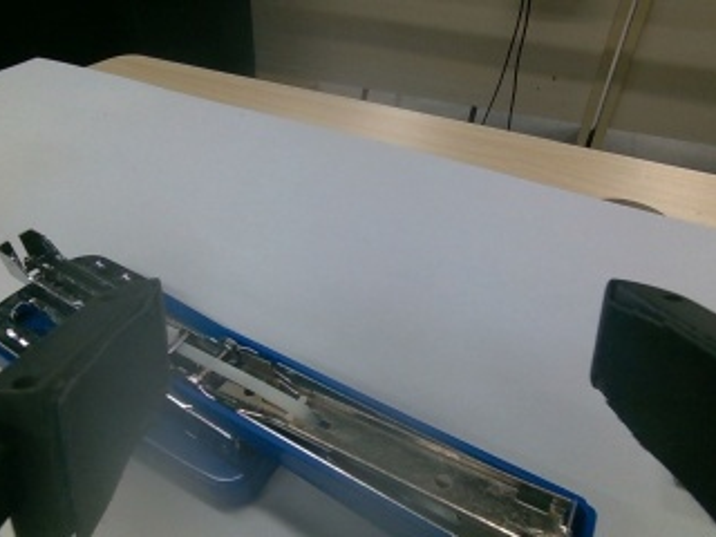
Input: i need the depth for the spot at pixel [381, 325]
Round it.
Output: 0.20m.
Input: between the spot at pixel [198, 303] and the spot at pixel [5, 186] which is further from camera
Output: The spot at pixel [5, 186].
Input: How far from the spot at pixel [381, 325] is the spot at pixel [5, 186]? Round it.
Output: 0.25m.
Input: Work out how far the spot at pixel [632, 222] is from the spot at pixel [415, 182]. Round it.
Output: 0.11m.
Input: Work out how far the spot at pixel [502, 260] is from the camera's viewpoint. Round it.
Output: 0.23m.
Input: which is nearer, the spot at pixel [130, 341] or the spot at pixel [415, 182]
Output: The spot at pixel [130, 341].
